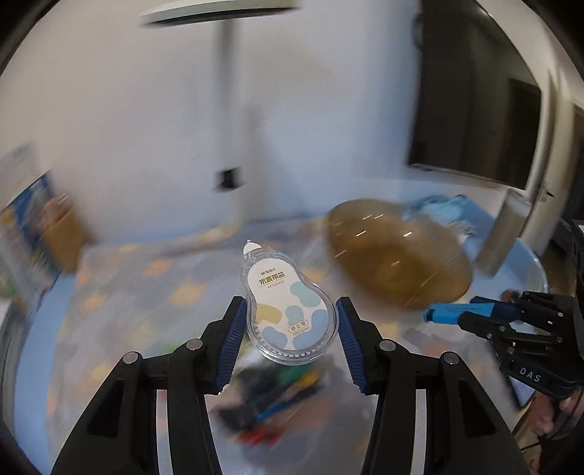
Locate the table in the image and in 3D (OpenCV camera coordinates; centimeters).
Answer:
[120, 292], at (-28.5, 8.2, 29.5)

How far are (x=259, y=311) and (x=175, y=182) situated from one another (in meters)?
0.364

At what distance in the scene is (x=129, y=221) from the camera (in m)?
0.395

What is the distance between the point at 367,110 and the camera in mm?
392

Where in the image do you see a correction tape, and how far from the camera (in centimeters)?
(288, 309), 13.1 centimeters

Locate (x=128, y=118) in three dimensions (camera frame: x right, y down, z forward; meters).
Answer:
(-0.290, -0.225, 0.279)

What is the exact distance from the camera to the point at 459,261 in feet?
1.041

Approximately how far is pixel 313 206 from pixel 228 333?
446 millimetres

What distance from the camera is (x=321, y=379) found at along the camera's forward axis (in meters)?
0.228

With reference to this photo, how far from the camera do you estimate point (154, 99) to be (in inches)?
10.94

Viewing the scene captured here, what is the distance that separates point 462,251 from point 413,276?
0.108 m

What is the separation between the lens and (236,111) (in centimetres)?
34.0

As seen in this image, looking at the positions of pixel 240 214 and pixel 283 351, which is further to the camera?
pixel 240 214

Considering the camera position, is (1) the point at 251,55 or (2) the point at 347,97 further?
(2) the point at 347,97

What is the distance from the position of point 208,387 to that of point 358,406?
0.722 ft

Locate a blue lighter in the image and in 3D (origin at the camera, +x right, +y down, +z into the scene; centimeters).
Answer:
(471, 307), at (17.2, 6.0, 15.3)

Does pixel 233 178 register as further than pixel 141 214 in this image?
No

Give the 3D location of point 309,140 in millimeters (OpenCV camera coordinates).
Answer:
(41, -205, 410)

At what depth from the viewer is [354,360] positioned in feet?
0.260

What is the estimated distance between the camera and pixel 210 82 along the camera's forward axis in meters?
0.293
